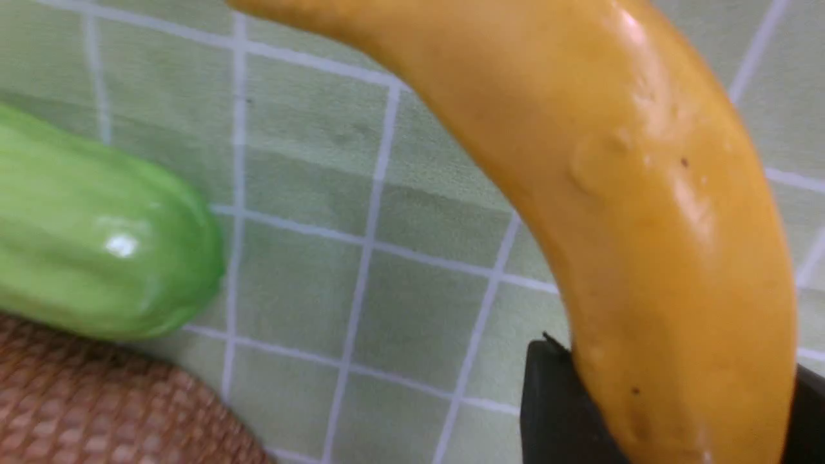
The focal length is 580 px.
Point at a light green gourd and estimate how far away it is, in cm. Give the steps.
Position in the image: (113, 265)
Opposite edges: (68, 330), (123, 153)
Size in pixels = sqrt((123 - 68)^2 + (330 - 153)^2) = 185 px
Actual size ≈ 5.5 cm
Depth = focal length * actual size / size in pixels = 580 * 5.5 / 185 = 17.2 cm
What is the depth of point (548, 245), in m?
0.080
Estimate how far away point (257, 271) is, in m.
0.197
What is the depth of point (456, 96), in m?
0.075
